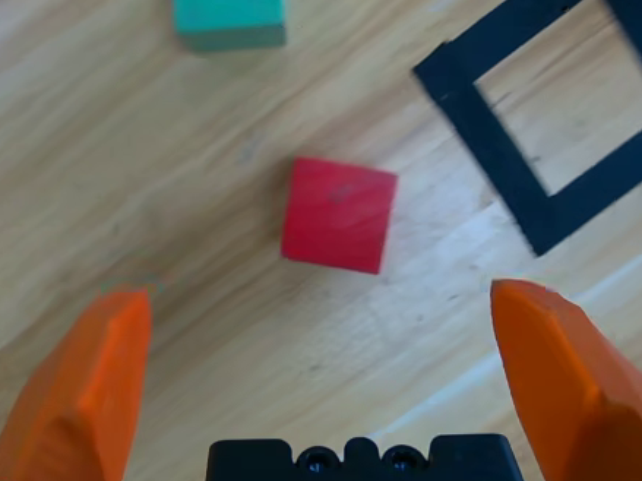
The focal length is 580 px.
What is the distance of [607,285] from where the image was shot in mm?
272

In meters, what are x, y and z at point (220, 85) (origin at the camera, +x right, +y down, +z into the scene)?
(-0.045, -0.068, 0.255)

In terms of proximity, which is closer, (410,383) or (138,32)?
(138,32)

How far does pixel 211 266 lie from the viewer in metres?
0.263

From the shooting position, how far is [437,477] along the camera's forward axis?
7.0cm

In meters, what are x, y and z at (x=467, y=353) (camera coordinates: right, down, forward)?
(0.069, 0.053, 0.273)

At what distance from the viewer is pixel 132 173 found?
257mm

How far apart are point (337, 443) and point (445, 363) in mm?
65

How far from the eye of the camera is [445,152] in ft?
0.861

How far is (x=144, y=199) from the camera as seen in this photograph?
25.8 cm

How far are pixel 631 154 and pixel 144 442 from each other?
263 mm

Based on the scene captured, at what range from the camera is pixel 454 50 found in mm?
258

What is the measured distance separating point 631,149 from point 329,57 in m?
0.141

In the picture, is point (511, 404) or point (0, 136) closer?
point (0, 136)

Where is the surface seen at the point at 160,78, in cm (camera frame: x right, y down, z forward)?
(-7.1, -7.1, 25.3)

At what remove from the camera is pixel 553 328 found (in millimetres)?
109

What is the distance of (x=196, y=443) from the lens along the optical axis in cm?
27.1

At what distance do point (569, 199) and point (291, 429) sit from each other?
0.547 ft

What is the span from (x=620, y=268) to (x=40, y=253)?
0.268 metres

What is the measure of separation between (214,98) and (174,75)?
0.020 metres
